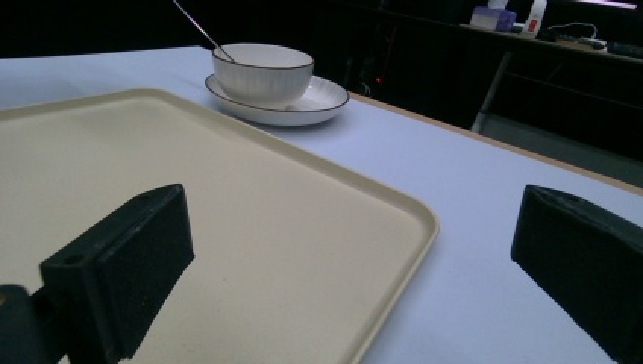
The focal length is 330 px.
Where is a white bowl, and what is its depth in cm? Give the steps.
Pixel: (264, 79)
Opposite edges: (216, 75), (311, 75)
Apparent size = 311 - 216 = 95 px
True size ~ 10.4 cm
Distance from the camera = focal length * true size / apparent size = 330 * 10.4 / 95 = 36.1 cm
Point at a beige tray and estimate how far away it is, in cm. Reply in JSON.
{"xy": [313, 238], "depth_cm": 22.5}
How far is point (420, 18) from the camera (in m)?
1.224
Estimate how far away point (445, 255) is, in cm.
23.4
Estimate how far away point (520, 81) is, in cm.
156.8
